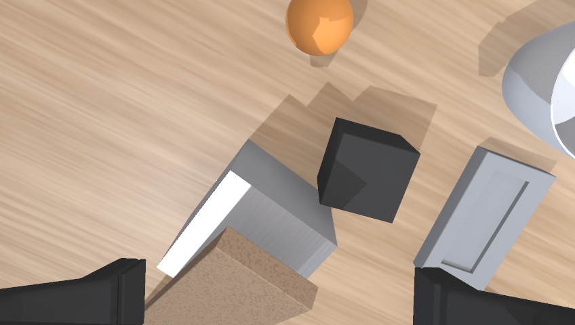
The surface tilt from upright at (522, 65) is 11 degrees.
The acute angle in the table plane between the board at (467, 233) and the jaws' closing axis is 72 degrees.
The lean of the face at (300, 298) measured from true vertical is 30 degrees.
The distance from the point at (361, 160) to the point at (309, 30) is 3.3 inches.
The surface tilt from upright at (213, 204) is 90 degrees.
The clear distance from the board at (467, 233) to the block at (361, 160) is 2.1 inches.
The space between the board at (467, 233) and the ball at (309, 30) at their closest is 5.1 inches.
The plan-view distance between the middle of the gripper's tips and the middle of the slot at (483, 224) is 6.0 inches.
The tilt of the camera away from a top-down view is 18 degrees.
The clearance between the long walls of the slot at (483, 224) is 1.1 inches.
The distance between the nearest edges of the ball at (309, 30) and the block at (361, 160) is 1.8 inches.
